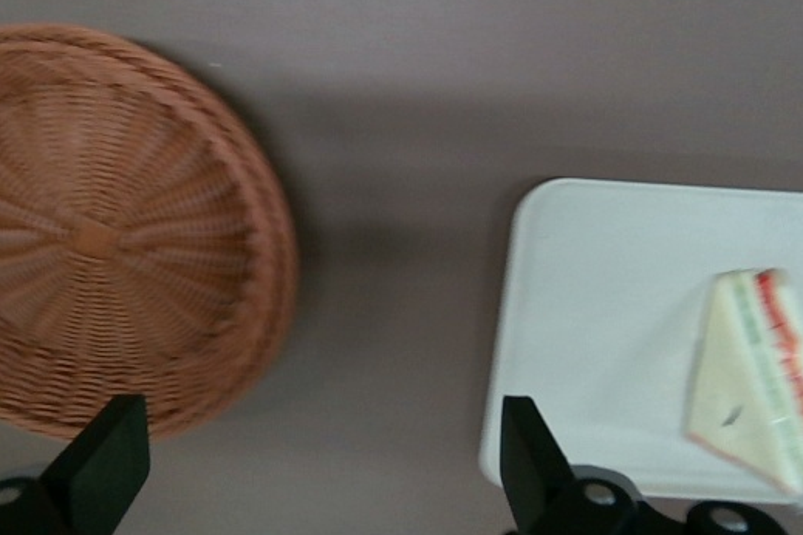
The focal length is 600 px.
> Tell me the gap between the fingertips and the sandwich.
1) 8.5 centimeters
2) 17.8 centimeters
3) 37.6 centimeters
3
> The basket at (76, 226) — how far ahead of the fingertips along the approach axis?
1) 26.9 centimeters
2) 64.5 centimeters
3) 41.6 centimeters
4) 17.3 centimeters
1
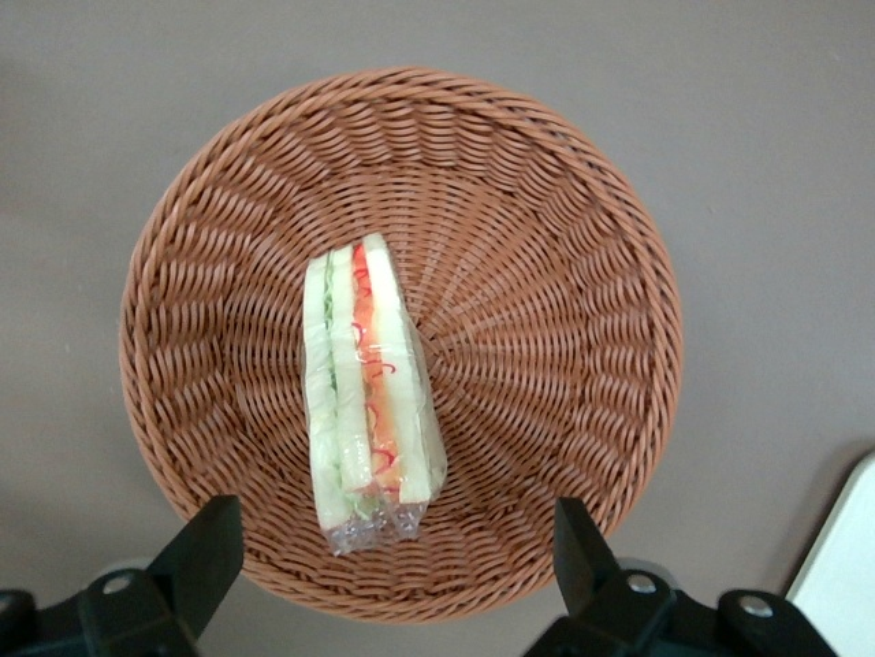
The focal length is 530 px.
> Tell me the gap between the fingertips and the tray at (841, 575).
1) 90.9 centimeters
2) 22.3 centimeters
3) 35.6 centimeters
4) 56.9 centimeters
3
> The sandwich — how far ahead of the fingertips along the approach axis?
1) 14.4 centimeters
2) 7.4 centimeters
2
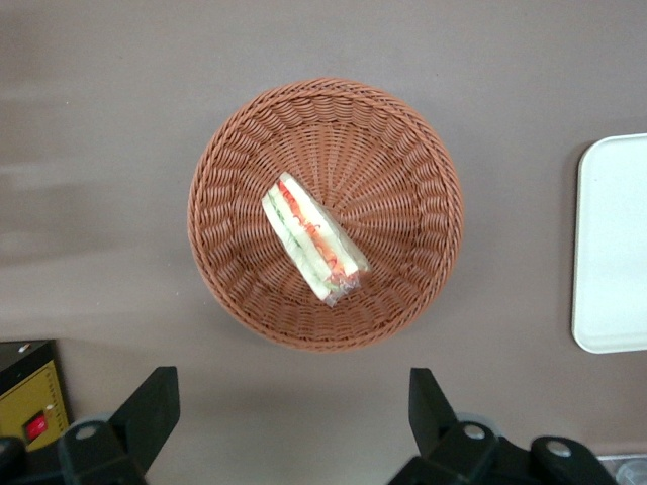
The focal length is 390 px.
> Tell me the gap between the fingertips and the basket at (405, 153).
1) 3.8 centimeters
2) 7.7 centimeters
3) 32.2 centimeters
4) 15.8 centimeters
3
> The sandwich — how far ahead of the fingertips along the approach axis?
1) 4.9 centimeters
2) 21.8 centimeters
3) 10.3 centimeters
2
